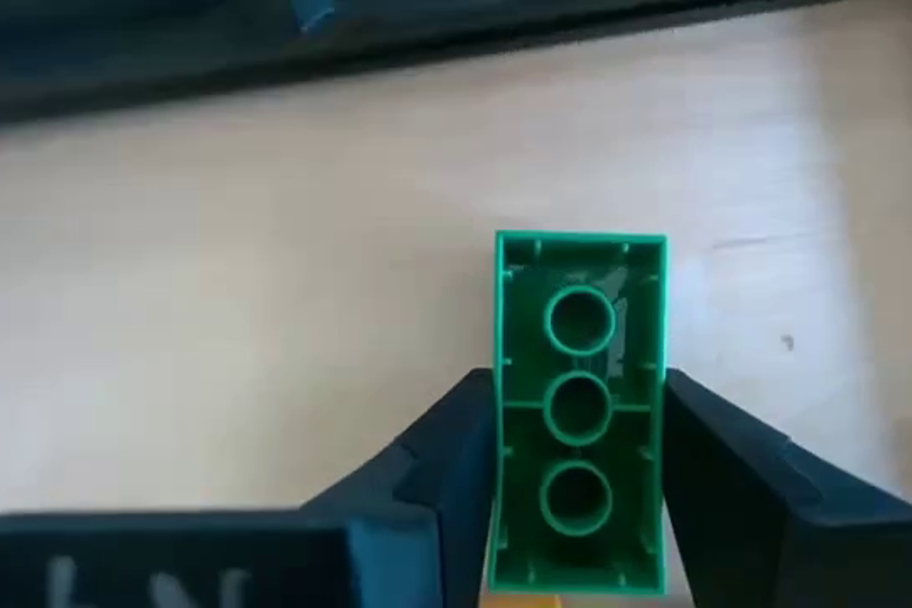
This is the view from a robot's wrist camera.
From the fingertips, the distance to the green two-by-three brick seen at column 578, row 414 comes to 0.6 inches.
